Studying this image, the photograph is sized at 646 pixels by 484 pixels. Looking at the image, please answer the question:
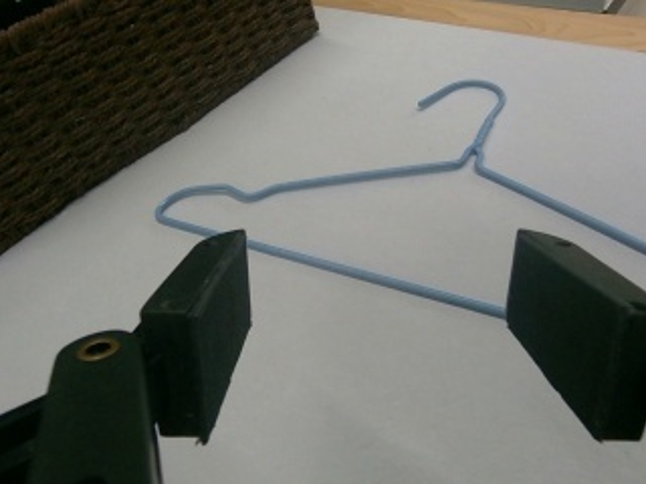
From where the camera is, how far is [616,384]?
0.070 m

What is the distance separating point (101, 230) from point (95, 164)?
6.3 centimetres

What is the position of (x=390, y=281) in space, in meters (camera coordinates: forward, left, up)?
(0.240, -0.037, -0.022)

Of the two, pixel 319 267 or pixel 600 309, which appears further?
pixel 319 267

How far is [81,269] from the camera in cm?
30.1

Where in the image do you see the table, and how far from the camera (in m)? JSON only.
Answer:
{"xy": [346, 224], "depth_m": 0.274}

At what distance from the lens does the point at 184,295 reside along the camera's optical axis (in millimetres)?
74

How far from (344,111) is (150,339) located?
31.2cm

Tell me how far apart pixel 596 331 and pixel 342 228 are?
0.670ft

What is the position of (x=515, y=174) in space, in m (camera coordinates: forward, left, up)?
(0.269, -0.121, 0.042)

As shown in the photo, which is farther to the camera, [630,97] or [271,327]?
[630,97]

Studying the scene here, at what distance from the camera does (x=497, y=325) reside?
8.23 inches

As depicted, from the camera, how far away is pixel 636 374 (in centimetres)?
6.9

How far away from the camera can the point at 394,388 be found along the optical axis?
201 mm

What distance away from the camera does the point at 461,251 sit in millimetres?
242

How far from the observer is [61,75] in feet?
1.022

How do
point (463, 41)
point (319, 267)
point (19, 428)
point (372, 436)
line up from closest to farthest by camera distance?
1. point (19, 428)
2. point (372, 436)
3. point (319, 267)
4. point (463, 41)

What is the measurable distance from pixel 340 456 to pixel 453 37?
36.4 cm
